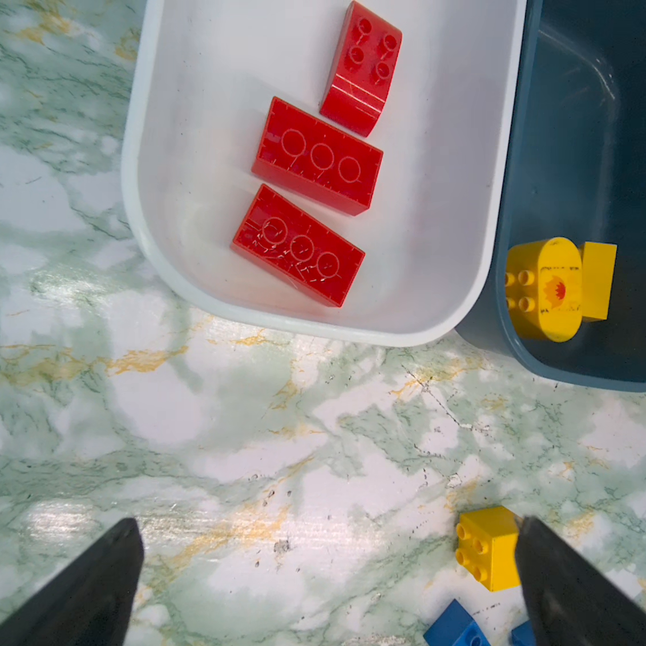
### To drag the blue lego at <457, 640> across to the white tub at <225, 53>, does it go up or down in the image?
up

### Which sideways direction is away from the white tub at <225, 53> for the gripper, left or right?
right

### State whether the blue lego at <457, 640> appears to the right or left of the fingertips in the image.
right

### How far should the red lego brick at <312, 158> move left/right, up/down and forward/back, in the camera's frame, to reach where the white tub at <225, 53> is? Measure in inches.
left 1.8; up 2.1; back 0.0

